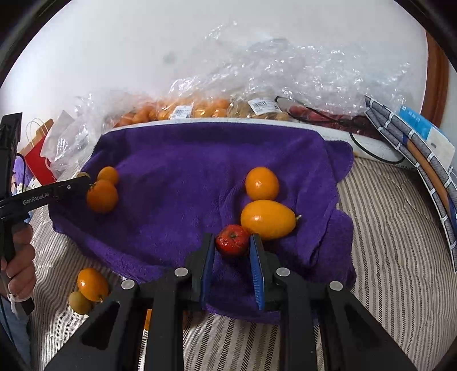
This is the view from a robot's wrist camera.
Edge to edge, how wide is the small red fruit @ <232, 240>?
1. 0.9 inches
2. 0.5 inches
1
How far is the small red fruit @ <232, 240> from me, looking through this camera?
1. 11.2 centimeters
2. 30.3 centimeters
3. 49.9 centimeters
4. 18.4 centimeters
1
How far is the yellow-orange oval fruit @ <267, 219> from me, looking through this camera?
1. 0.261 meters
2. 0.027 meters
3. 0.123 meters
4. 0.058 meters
3
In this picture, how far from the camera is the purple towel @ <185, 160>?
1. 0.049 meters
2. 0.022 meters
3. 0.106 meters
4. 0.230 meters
4
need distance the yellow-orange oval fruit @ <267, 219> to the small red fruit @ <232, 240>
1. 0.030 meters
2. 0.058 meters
1
